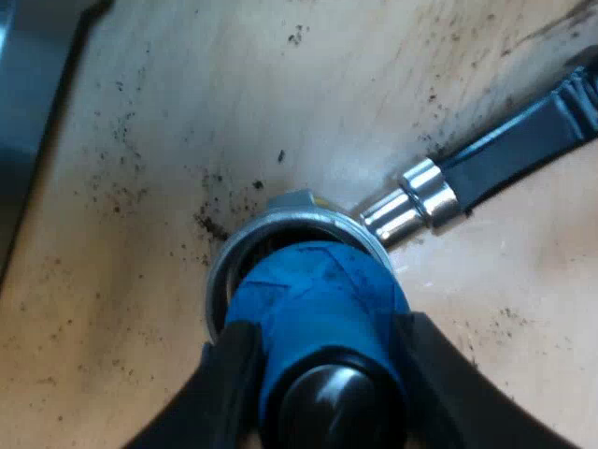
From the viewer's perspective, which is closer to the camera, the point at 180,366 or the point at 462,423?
the point at 462,423

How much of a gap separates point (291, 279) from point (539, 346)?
121 millimetres

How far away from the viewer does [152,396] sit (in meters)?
0.208

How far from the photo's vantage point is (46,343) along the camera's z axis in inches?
8.07

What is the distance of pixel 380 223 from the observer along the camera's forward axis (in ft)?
0.633

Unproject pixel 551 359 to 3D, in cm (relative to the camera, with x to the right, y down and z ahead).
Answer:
(9.2, 4.6, 21.5)

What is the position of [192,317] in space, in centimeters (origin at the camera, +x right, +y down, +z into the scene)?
(-4.2, 2.9, 20.8)

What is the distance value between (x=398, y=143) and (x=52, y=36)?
11.8cm

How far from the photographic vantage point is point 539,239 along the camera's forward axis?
8.38 inches

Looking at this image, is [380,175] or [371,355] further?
[380,175]

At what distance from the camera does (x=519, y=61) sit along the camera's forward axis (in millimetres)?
209

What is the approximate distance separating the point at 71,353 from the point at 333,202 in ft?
0.358

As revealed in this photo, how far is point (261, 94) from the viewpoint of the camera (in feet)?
0.672

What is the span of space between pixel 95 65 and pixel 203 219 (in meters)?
0.065

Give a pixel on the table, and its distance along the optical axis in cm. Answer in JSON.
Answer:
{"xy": [187, 112], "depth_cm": 20.4}

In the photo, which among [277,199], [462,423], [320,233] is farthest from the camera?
[277,199]

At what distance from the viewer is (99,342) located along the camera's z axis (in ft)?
0.676

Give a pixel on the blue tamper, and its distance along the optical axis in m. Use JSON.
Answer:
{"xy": [313, 291], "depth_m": 0.137}

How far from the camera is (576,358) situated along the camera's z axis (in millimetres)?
216
